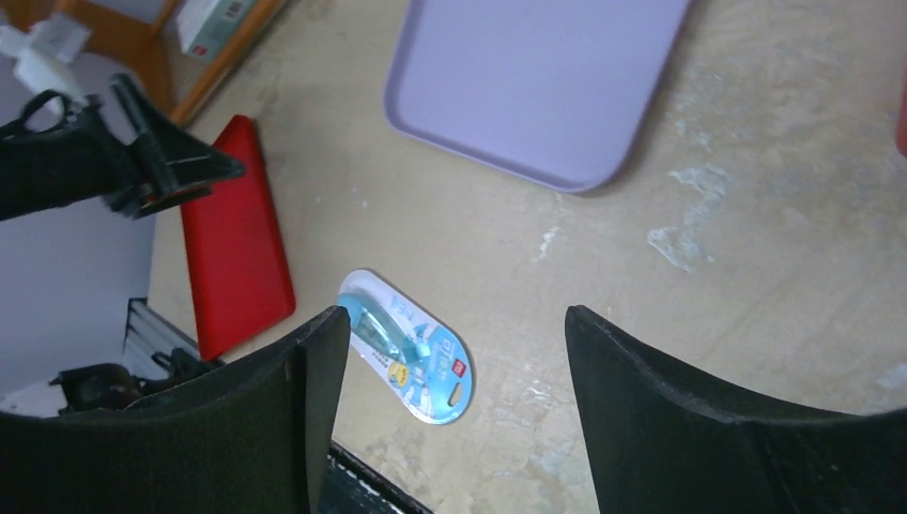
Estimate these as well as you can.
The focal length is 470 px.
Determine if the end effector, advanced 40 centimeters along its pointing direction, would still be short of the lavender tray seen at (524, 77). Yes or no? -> no
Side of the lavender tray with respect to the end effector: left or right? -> right
